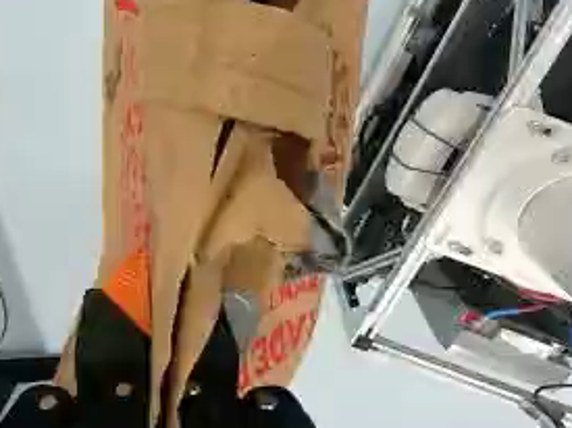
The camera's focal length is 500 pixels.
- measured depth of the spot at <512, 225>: 65.5 cm
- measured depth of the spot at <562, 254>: 57.1 cm
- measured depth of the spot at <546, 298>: 80.9 cm
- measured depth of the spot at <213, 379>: 13.6 cm
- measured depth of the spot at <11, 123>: 110.3 cm
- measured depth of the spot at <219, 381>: 13.8 cm
